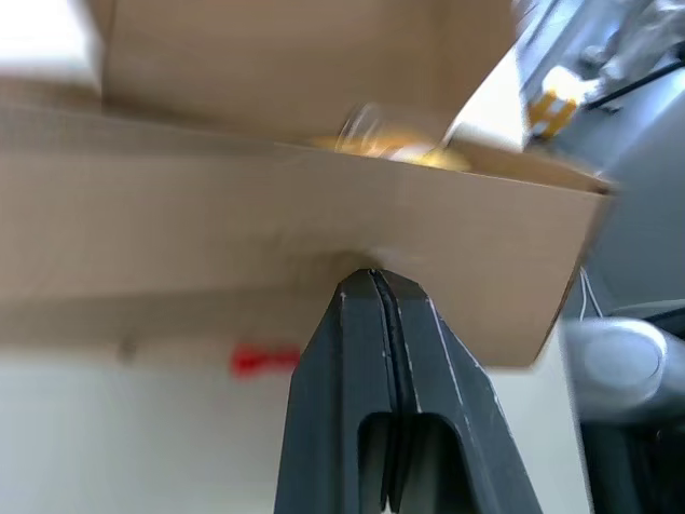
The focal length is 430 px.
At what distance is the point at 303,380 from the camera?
62mm

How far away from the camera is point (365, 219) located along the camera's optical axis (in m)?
0.092

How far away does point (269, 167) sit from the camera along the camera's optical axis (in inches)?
3.35

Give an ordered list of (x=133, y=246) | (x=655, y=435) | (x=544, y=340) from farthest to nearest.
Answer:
(x=655, y=435), (x=544, y=340), (x=133, y=246)

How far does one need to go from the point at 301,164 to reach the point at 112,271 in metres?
0.047

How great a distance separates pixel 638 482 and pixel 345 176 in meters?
0.394

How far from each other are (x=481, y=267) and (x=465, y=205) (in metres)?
0.017

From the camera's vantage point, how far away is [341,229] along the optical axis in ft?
0.301

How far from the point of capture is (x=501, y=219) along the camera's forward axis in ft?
0.327

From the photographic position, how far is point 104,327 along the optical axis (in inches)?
3.74

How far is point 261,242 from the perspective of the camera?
0.090 m

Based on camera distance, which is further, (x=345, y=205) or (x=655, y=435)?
(x=655, y=435)

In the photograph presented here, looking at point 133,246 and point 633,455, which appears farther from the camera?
point 633,455

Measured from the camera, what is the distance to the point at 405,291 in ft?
0.252

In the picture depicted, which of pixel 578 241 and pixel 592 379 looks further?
pixel 592 379

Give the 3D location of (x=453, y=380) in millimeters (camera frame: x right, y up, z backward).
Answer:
(16, -18, -61)

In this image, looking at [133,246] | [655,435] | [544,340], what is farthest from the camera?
[655,435]

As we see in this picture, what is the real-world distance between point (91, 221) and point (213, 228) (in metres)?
0.024

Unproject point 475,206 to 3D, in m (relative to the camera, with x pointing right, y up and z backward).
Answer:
(0.031, 0.012, -0.097)

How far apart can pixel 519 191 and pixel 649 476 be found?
1.194 ft

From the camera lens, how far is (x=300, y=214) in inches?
3.51

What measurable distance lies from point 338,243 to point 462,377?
0.135 feet

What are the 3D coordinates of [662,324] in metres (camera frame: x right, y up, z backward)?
(0.302, -0.064, -0.391)
